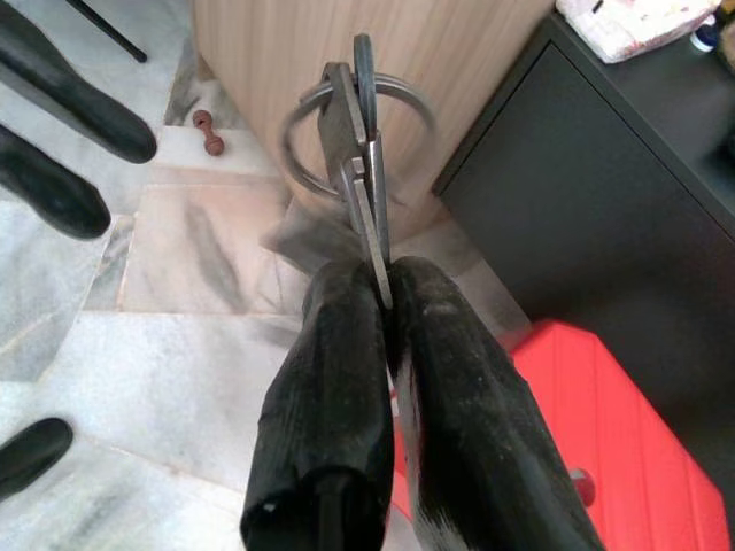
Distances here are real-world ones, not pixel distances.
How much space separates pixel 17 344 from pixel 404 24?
28.72 inches

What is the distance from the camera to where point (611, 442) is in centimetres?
43.2

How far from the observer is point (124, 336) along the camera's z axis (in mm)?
759

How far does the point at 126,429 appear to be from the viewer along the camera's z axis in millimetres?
703

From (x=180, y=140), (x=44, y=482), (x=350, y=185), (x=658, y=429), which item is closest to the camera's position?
(x=350, y=185)

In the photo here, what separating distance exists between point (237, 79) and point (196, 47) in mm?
188

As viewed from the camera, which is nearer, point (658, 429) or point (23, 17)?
point (23, 17)

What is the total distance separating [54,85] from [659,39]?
548 millimetres

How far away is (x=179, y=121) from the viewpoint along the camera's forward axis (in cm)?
96.3

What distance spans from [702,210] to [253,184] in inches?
29.73

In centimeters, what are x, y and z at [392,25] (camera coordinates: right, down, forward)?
(2.8, -23.9, 45.3)

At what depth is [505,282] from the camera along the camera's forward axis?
728 mm

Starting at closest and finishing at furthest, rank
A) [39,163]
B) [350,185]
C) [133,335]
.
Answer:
[350,185], [39,163], [133,335]

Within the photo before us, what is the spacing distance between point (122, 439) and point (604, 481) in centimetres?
65.1

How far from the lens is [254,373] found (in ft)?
2.589

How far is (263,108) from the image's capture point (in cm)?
80.6

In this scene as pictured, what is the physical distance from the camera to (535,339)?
1.525ft

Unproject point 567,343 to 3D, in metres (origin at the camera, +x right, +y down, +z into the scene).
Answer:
(0.208, 0.077, 0.467)

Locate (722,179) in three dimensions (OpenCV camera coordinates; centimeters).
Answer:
(35.5, -8.8, 45.1)

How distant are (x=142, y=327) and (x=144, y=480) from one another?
0.780 ft

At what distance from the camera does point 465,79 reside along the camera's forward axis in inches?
20.65

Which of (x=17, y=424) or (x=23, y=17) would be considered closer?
(x=23, y=17)

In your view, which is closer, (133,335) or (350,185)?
(350,185)
